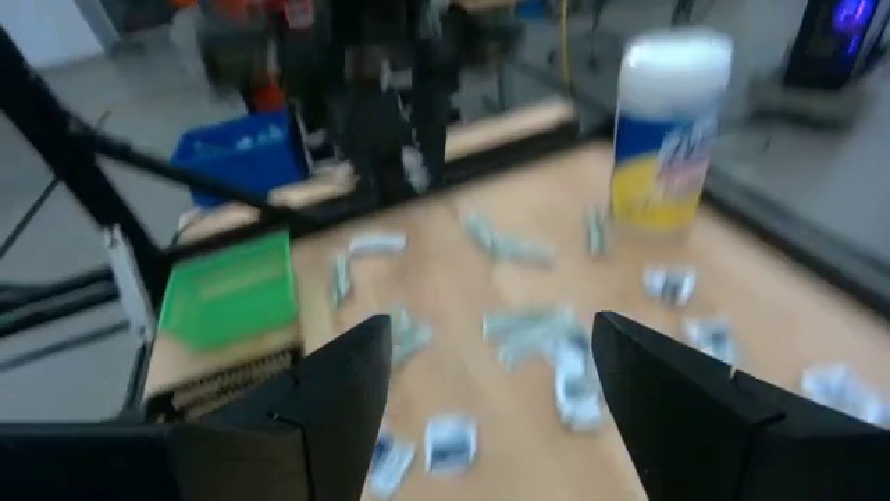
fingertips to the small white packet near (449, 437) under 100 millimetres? No.
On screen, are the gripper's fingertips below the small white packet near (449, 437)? No.
